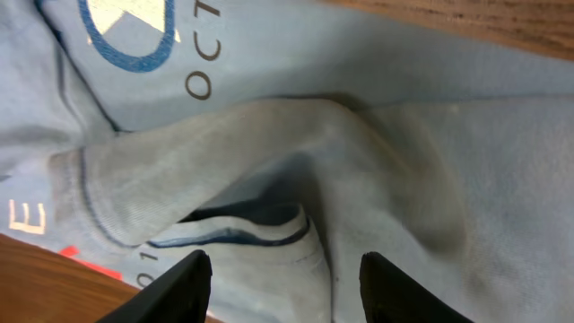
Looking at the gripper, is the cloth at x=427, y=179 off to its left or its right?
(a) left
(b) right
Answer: b
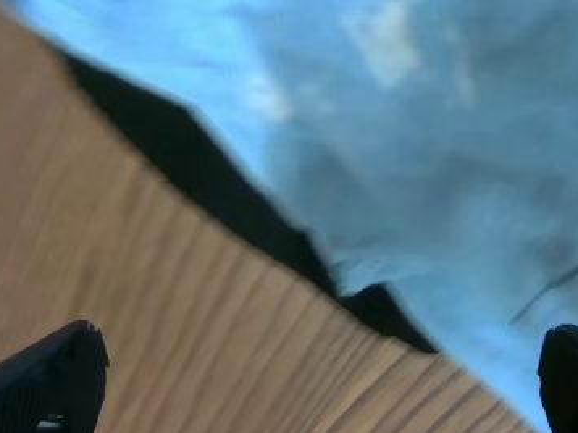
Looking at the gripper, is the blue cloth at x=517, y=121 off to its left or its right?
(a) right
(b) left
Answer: a
